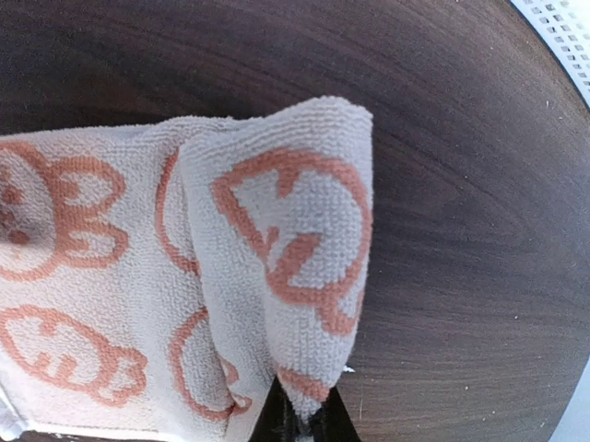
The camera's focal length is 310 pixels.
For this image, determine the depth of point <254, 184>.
Estimated at 7.6 centimeters.
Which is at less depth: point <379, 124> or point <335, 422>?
Point <335, 422> is nearer the lens.
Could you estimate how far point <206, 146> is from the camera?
Maybe 8.2 centimeters.
